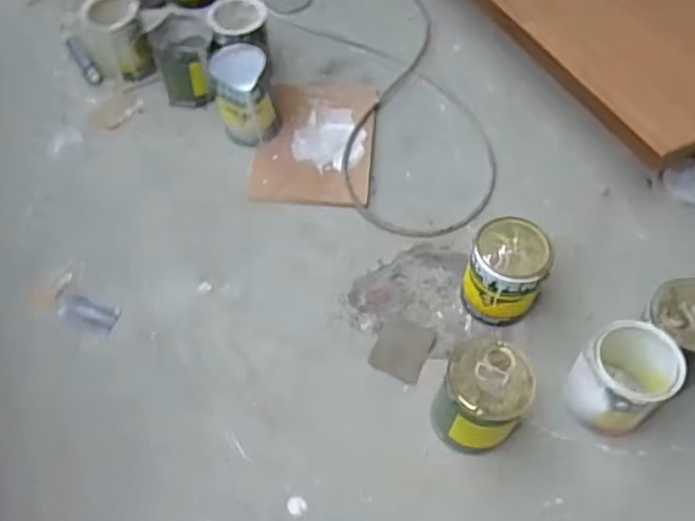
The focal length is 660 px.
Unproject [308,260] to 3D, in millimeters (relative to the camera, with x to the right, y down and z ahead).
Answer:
(-93, -1, 1534)

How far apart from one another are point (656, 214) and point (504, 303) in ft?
1.598

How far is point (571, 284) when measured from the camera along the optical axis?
151.3 centimetres

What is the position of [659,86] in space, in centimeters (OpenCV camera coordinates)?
(68.1, -38.0, 148.5)

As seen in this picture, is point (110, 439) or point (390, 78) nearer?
point (110, 439)

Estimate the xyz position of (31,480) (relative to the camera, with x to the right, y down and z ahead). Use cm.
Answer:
(-60.3, 41.9, 122.3)

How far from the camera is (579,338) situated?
145.2cm

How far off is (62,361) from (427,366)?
0.776 meters

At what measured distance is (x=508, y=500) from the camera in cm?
126.6

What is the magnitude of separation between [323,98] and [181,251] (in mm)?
583

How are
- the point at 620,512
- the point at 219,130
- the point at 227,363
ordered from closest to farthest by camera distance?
the point at 620,512, the point at 227,363, the point at 219,130

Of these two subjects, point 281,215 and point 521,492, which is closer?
point 521,492

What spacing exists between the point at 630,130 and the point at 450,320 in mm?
557

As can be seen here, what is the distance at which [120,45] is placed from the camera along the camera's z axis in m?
1.663

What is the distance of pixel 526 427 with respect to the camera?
52.96 inches

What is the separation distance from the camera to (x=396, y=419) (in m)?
1.360

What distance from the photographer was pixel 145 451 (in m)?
1.296

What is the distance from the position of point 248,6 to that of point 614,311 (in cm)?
119.5

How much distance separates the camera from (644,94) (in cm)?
148.7

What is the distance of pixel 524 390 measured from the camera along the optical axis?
3.952 ft

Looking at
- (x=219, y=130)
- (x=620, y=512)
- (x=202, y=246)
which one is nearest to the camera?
(x=620, y=512)

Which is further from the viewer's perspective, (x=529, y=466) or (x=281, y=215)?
(x=281, y=215)

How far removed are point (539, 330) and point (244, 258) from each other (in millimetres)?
682
